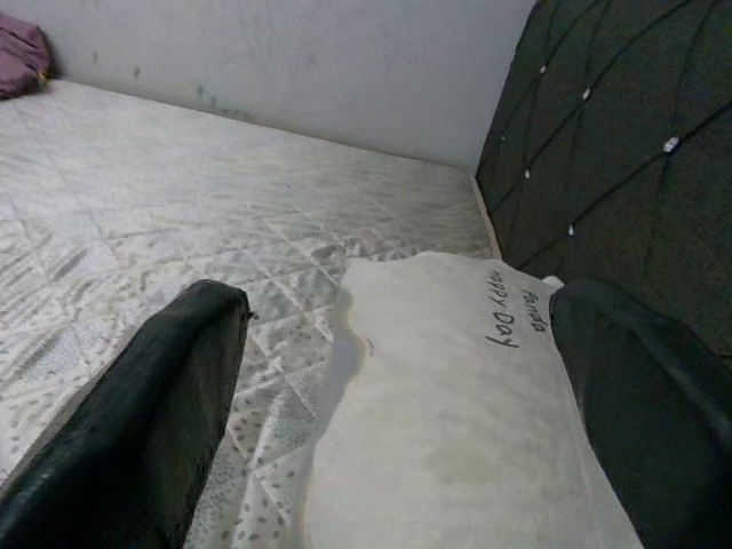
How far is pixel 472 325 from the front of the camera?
47.2cm

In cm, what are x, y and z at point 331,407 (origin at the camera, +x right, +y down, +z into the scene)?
(-3.5, 13.5, 45.4)

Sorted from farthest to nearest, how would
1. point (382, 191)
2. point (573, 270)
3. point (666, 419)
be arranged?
point (382, 191) → point (573, 270) → point (666, 419)

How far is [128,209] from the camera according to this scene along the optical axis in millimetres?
833

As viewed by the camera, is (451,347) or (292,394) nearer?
(451,347)

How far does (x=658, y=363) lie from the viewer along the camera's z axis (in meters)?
0.070

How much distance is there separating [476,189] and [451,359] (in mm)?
875

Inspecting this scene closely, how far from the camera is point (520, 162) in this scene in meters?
0.961

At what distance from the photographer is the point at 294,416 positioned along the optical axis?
54.6 centimetres

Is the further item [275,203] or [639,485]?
[275,203]

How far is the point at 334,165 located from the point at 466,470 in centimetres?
95.9

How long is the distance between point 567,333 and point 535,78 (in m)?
1.017

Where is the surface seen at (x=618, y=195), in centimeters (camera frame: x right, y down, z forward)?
(31.1, -9.2, 58.0)

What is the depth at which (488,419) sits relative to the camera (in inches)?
14.75

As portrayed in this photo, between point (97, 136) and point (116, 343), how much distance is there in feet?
2.287

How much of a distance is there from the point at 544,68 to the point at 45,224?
94.9cm

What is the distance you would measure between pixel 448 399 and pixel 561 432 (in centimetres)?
9.0

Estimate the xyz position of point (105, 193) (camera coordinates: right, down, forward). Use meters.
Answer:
(-0.483, -0.139, 0.862)

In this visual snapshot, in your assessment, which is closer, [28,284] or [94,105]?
[28,284]

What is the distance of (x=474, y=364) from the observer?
0.425m

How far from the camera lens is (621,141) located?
601 millimetres

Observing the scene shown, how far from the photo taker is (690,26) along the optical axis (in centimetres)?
52.9

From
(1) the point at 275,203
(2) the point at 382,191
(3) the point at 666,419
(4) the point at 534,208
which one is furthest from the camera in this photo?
(2) the point at 382,191
